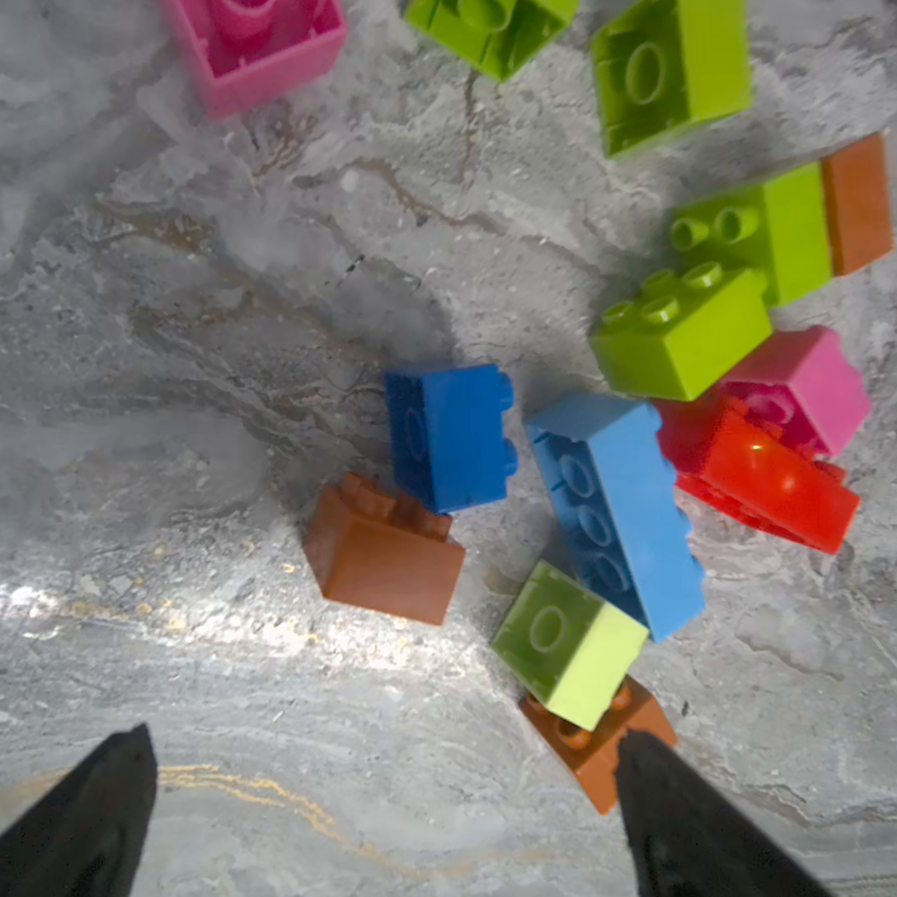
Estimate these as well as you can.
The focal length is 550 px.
> How far does the arm still need to advance before the fingertips are even with the orange brick located at (x=589, y=746) in millimeters?
~46 mm
> Distance from the jaw tips to the light blue brick located at (x=615, y=507) along the approach axis in millimeters?
~63 mm
> Is the gripper lined up with the light blue brick located at (x=615, y=507) to within 30 mm?
no
> left/right distance from the fingertips to the orange brick located at (x=589, y=746)
Use millimeters.
60 mm right
